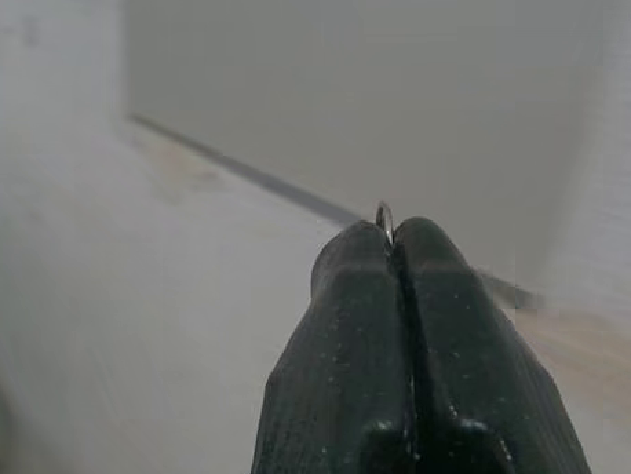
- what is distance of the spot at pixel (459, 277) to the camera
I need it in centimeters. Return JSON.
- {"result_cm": 7.4}
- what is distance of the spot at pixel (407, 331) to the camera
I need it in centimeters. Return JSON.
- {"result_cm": 6.8}
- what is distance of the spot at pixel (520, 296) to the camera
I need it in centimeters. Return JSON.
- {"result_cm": 22.9}
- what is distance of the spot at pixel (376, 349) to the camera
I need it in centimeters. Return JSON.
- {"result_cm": 6.3}
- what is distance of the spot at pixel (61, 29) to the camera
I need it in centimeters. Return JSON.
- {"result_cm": 43.6}
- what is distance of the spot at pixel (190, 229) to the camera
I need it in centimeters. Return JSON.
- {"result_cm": 39.0}
